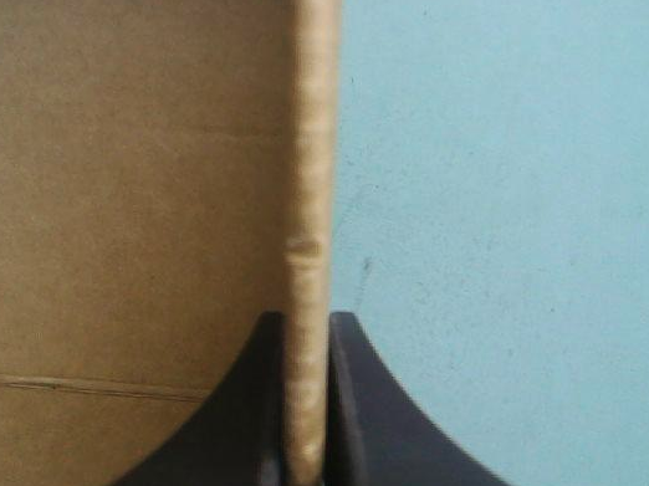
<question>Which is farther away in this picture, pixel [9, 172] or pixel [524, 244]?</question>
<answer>pixel [524, 244]</answer>
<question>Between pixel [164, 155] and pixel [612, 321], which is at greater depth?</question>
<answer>pixel [612, 321]</answer>
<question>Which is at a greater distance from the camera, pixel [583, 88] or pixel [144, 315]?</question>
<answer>pixel [583, 88]</answer>
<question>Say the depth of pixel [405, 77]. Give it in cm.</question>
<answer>47.2cm</answer>
